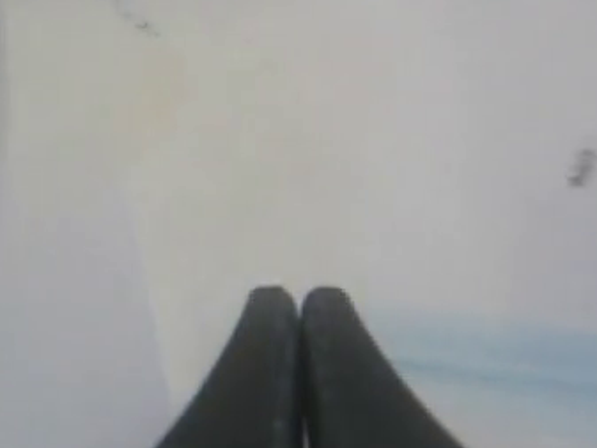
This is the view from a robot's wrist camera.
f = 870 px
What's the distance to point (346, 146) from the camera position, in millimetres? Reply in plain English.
The distance from the camera to point (346, 146) is 170 millimeters.

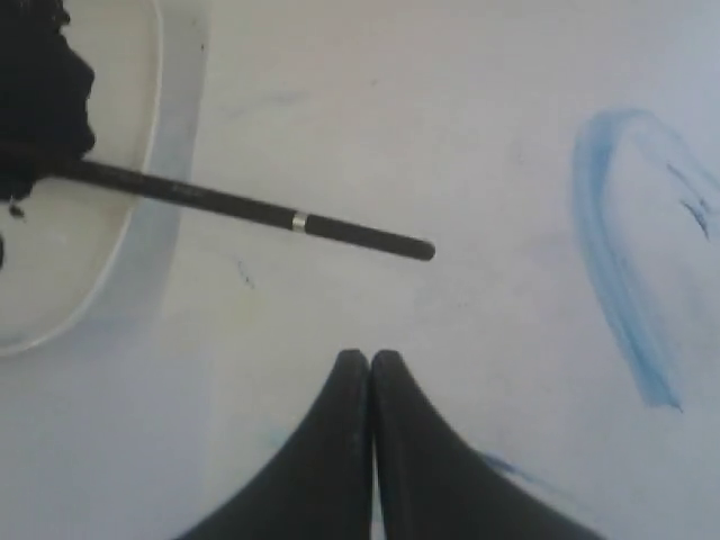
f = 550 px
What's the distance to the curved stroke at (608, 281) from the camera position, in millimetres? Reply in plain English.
The distance from the camera to the curved stroke at (608, 281) is 260 millimeters.

